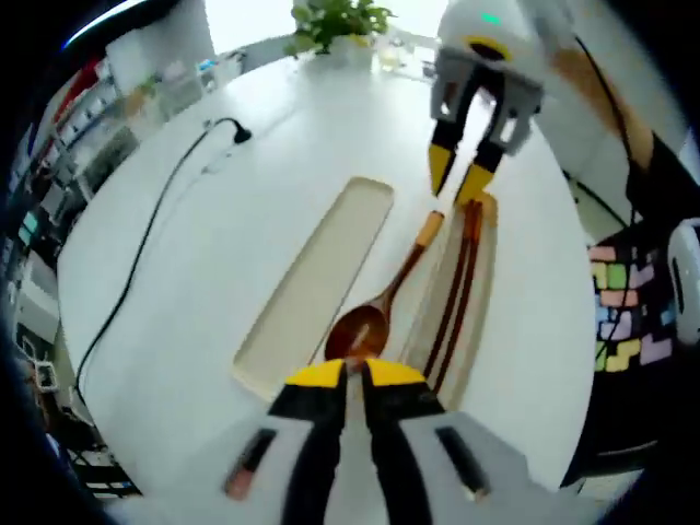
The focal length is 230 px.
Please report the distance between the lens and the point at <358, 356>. I'd say 6.2 inches.
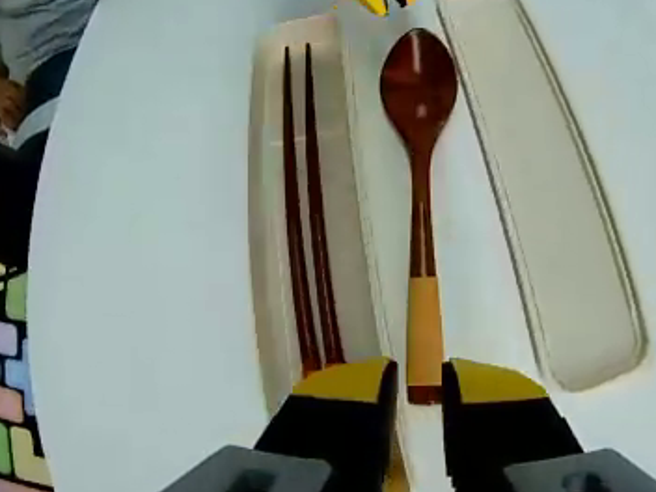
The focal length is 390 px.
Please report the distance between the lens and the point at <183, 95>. I'd say 9.1 inches.
